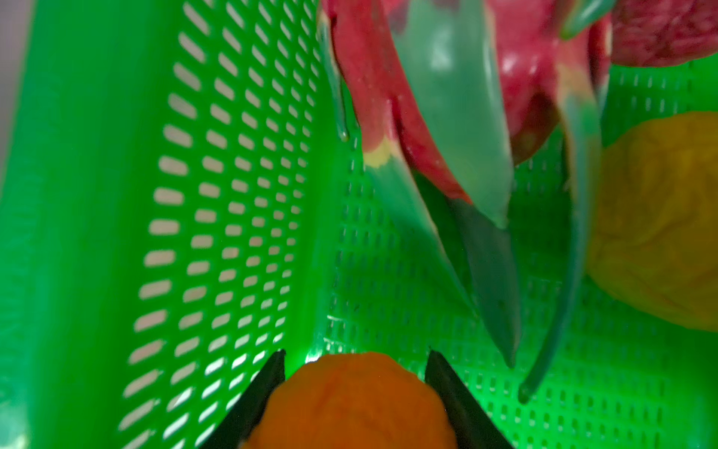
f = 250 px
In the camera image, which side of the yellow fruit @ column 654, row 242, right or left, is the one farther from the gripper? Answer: Right.
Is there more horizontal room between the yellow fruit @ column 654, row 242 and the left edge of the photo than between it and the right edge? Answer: Yes.
